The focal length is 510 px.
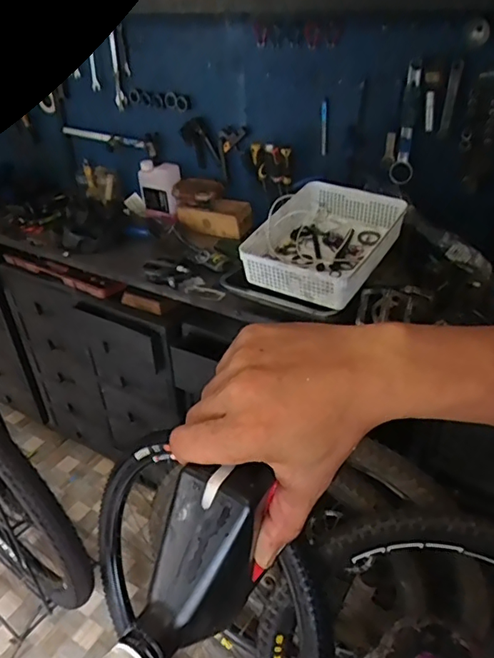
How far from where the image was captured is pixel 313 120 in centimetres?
132.4

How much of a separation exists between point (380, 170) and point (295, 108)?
0.913 feet

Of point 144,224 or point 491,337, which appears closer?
point 491,337

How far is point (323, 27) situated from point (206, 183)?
1.818 ft

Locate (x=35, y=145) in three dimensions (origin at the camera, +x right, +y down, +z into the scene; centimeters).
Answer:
(-77.8, -67.6, 189.0)

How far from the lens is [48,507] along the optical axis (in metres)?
1.08

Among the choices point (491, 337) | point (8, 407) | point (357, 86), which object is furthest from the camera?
point (8, 407)

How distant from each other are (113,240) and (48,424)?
991 millimetres

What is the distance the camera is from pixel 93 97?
161.1cm

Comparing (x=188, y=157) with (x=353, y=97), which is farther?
(x=188, y=157)

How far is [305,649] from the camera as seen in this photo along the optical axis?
36.97 inches

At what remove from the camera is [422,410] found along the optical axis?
30.6 cm

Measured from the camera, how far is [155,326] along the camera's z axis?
1.35 meters

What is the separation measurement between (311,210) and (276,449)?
104.3 centimetres

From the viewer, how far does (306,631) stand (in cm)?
93.0

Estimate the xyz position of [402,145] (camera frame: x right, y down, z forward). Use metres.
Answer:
(0.379, -0.449, 1.256)

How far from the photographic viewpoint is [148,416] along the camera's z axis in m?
1.61

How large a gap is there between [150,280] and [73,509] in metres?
0.95

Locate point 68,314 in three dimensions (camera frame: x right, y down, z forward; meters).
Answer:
(-0.550, -0.045, 1.581)

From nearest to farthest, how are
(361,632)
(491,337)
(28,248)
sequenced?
(491,337), (361,632), (28,248)

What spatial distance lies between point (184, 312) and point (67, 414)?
889 millimetres

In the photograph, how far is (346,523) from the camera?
1263 mm

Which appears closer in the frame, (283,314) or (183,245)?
(283,314)
